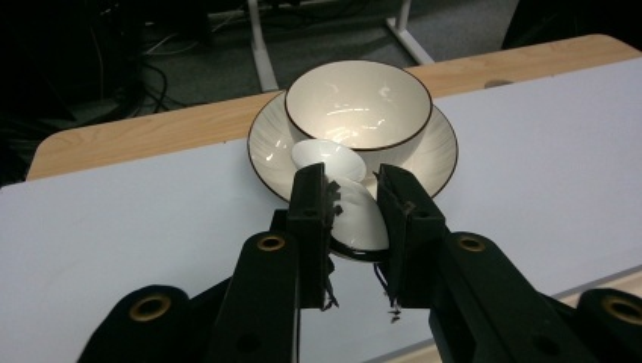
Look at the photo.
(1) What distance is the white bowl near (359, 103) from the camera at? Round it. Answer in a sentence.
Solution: The distance between the lens and the white bowl near (359, 103) is 30 cm.
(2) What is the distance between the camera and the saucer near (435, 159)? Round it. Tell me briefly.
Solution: The depth at the saucer near (435, 159) is 28 cm.
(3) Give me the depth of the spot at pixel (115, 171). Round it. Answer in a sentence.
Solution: The spot at pixel (115, 171) appears at a camera distance of 31 cm.
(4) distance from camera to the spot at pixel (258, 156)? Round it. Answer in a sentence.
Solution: From where the picture was taken, the spot at pixel (258, 156) is about 28 cm away.
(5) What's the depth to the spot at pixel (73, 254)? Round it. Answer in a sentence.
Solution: From the viewpoint of this photo, the spot at pixel (73, 254) is 25 cm away.
